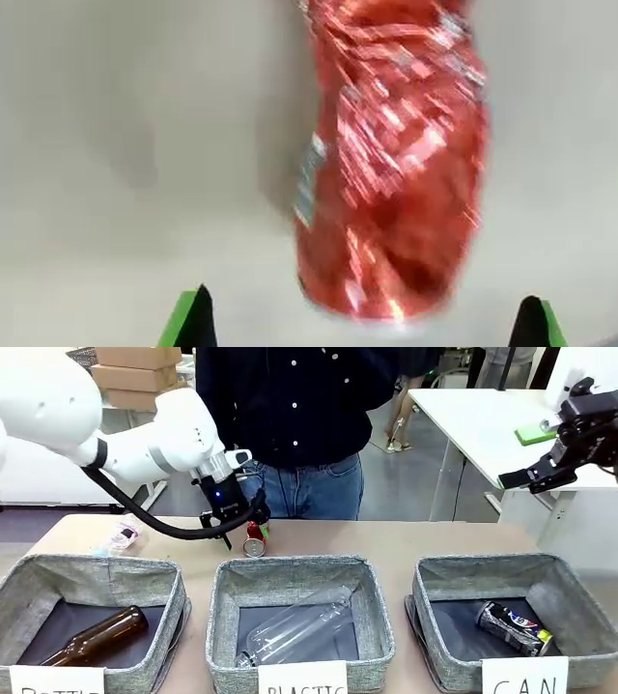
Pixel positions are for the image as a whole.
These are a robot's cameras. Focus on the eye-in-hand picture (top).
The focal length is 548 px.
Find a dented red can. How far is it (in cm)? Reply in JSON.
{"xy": [395, 94], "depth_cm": 12.2}
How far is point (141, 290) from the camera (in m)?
0.178
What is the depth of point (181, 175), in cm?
16.3
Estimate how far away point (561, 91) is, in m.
0.194
